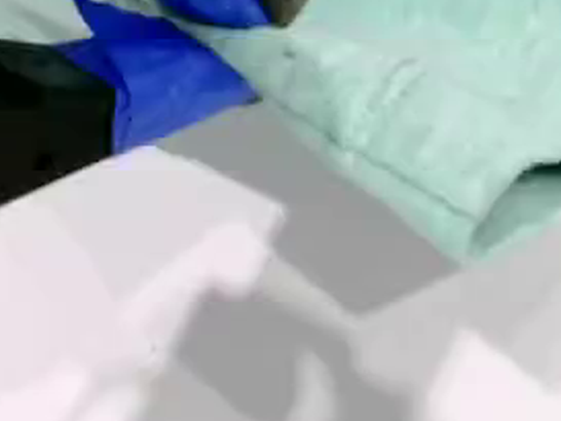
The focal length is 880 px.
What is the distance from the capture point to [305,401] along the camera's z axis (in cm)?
15.6

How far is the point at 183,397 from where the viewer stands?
0.172m

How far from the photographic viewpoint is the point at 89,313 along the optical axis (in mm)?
185

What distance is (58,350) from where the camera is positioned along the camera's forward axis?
19.0 cm

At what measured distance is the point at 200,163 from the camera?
0.169 m

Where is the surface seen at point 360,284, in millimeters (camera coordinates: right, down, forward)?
(13, 13, 150)

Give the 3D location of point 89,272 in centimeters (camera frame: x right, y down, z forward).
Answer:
(-3.8, 1.3, 18.6)

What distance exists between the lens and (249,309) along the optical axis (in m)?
0.163

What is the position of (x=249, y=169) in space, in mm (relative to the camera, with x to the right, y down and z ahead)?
(-6, -8, 163)

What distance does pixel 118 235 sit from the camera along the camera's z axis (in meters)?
0.181

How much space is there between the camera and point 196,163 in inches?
6.70

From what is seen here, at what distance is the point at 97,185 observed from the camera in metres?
0.185
